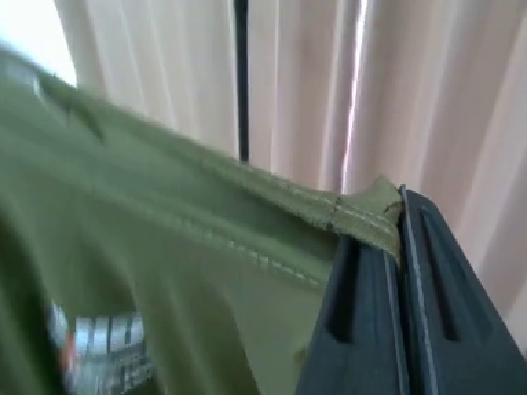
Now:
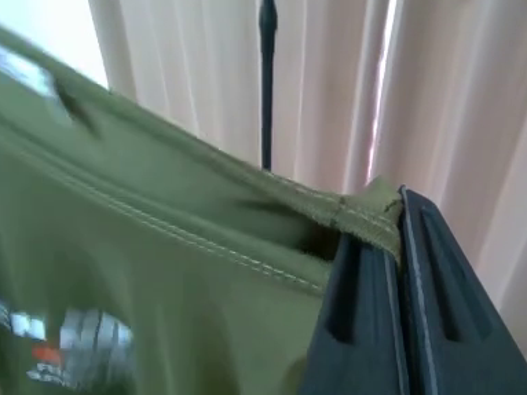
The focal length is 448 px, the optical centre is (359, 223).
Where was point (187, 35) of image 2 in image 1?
[156, 4]
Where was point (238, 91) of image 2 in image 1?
[213, 61]
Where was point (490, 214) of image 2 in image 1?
[473, 170]
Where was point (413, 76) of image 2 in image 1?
[392, 33]
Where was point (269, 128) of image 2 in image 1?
[246, 98]
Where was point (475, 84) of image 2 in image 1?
[454, 38]
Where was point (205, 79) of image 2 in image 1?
[177, 50]
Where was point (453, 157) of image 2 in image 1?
[435, 115]
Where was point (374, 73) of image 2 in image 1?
[353, 33]
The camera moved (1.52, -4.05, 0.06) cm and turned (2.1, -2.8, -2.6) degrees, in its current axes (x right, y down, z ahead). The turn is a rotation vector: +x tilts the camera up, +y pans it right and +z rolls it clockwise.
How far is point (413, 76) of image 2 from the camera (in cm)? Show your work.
In image 1: (392, 33)
Lens distortion: small
Corrected for the turn = (392, 33) rotated by (-2.1, 2.8, 2.6) degrees = (422, 53)
Shift in y = 53 - 76 = -23 px
Pixels from centre = 53 - 223 = -170 px
Depth = (focal length * move down - pixels from centre * move ahead) / shift = (448 * (-4.05) - (-170) * 0.06) / (-23) = (-1814.4 - (-10.2)) / (-23) = -1804.2 / (-23) = 78.4 cm
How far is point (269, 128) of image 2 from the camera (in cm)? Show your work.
In image 1: (246, 98)
Lens distortion: small
Corrected for the turn = (246, 98) rotated by (-2.1, 2.8, 2.6) degrees = (275, 112)
Shift in y = 112 - 128 = -16 px
Pixels from centre = 112 - 223 = -111 px
Depth = (focal length * move down - pixels from centre * move ahead) / shift = (448 * (-4.05) - (-111) * 0.06) / (-16) = (-1814.4 - (-6.66)) / (-16) = -1807.74 / (-16) = 113.0 cm
